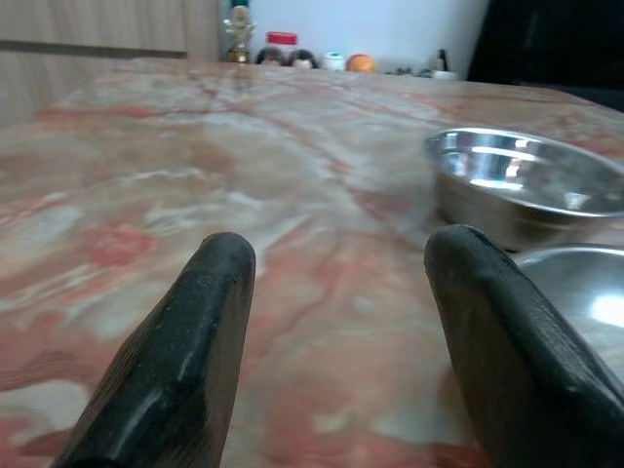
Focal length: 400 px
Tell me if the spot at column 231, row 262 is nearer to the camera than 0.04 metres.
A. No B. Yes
A.
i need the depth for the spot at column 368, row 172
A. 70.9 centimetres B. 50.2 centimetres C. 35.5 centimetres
C.
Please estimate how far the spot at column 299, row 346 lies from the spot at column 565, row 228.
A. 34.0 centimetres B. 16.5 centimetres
B.
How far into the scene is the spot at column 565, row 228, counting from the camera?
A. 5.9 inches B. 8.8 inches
B.
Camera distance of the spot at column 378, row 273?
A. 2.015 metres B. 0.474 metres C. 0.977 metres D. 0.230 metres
D.
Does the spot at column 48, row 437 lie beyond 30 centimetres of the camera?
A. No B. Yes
A.
